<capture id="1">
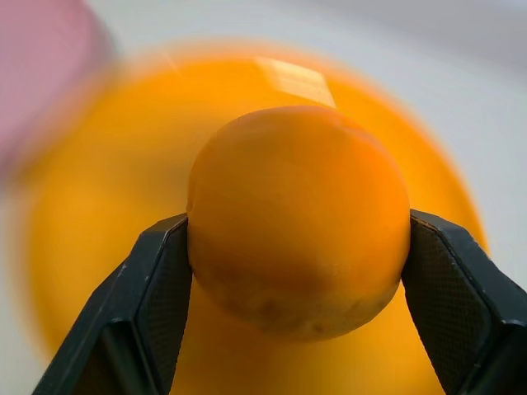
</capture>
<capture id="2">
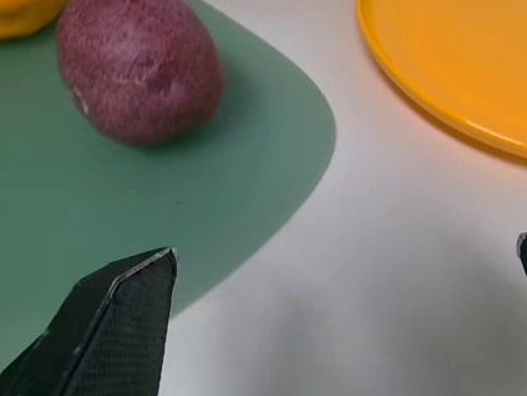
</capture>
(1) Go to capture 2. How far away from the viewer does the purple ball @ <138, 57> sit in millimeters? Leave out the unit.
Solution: 172
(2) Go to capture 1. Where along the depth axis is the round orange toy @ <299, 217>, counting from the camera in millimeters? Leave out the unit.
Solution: 72
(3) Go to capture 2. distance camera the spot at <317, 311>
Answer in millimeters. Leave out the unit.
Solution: 166
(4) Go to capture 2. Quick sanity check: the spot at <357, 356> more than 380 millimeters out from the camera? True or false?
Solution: False
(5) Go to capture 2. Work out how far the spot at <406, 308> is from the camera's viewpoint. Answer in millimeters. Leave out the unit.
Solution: 166
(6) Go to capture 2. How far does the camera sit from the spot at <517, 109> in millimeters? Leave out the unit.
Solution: 228
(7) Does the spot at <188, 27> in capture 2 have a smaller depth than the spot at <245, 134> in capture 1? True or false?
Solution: False
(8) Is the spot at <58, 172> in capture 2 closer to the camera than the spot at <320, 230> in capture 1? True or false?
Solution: False
